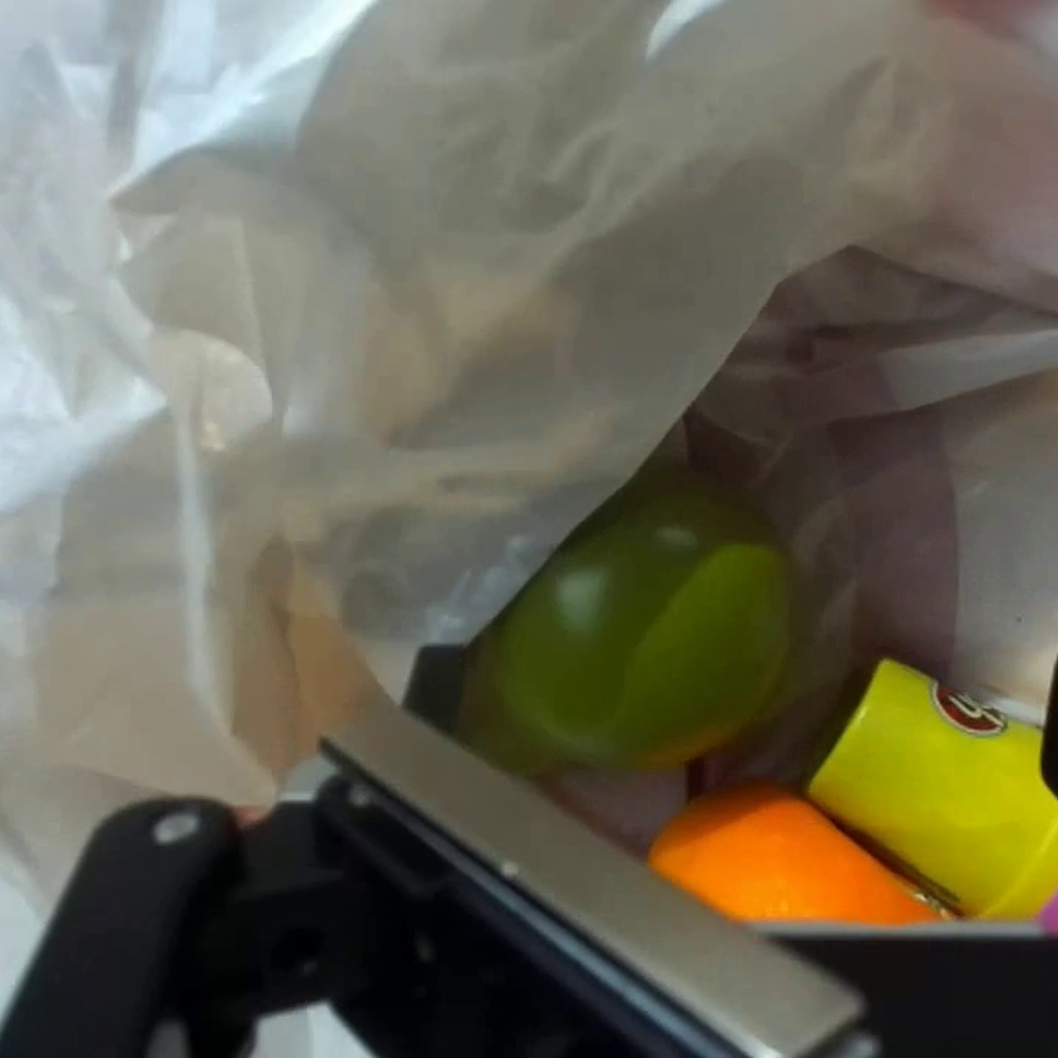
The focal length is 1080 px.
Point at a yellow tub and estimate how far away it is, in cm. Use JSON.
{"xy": [922, 786], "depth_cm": 22.7}
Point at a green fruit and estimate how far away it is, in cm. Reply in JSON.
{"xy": [642, 648], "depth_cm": 20.1}
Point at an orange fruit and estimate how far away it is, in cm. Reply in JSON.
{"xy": [773, 860], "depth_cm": 22.5}
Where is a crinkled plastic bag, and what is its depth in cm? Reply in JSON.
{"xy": [526, 296], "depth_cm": 16.3}
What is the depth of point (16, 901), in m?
0.24
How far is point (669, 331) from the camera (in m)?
0.17
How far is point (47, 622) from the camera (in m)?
0.20
